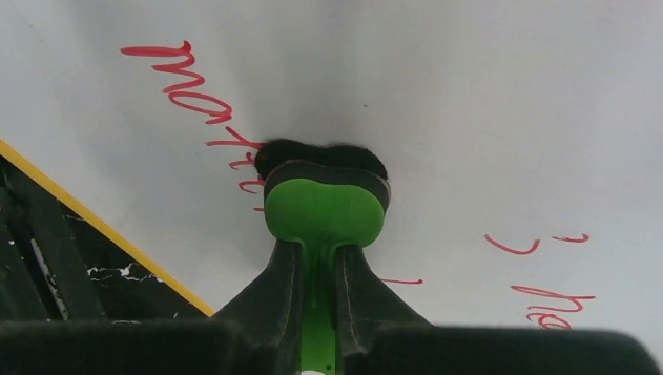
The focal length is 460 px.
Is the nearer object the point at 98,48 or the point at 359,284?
the point at 359,284

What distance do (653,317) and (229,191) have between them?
0.179 meters

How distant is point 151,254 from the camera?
0.195 m

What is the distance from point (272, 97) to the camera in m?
0.124

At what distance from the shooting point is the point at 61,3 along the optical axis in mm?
109

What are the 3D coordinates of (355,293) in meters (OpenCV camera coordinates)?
(0.005, 0.021, 0.092)

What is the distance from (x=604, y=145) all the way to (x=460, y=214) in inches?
1.86

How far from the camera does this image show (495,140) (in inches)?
5.09

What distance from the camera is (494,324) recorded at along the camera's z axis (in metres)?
0.213

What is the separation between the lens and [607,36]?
0.105 meters

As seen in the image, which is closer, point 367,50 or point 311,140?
point 367,50

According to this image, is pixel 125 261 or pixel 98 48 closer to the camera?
pixel 98 48

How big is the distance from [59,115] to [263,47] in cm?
7.2

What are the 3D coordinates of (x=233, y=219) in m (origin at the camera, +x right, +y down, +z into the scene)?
(-0.036, 0.012, 0.167)

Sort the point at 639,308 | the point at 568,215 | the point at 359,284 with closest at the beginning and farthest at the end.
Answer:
the point at 359,284 < the point at 568,215 < the point at 639,308

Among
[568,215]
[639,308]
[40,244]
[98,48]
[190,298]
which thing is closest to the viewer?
[98,48]

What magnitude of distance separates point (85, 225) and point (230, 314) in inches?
7.77

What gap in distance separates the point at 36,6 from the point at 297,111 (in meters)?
0.070

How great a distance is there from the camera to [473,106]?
121 mm

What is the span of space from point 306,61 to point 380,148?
3.5 cm

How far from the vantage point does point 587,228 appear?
0.153 metres

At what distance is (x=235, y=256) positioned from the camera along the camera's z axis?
18.6 cm

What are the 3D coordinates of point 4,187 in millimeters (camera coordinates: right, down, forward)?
(-171, 0, 234)
